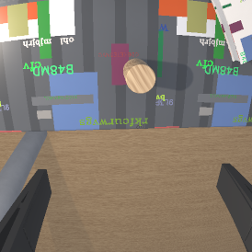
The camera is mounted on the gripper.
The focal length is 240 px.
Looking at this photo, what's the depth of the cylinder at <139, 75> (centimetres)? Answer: 19.8 cm
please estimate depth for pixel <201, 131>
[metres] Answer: 1.095 m
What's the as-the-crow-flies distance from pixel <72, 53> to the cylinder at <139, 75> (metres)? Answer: 0.073 m
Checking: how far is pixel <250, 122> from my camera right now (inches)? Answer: 10.6 in
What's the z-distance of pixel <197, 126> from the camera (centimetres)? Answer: 26.4 cm
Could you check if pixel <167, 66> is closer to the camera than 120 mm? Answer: no
